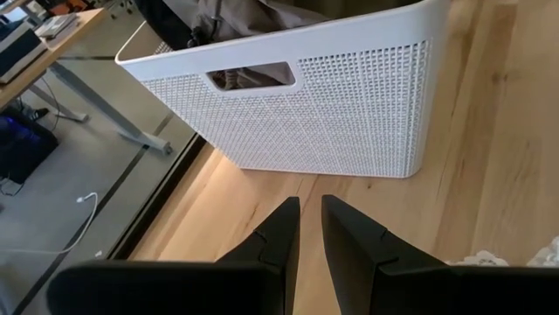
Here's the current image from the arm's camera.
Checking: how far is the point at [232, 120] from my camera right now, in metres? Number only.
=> 0.305
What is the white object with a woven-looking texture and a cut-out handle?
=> A plastic storage basket
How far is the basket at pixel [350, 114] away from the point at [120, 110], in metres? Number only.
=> 2.848
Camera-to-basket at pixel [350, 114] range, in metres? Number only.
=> 0.248
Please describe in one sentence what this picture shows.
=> The picture shows a white basket holding dark and greyish-brown fabric on a wooden surface, with black gripper fingers in the foreground and part of a desk and a grey floor visible to the left.
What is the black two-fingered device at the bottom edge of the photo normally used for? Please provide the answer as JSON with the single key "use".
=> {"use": "gripping and picking up objects"}
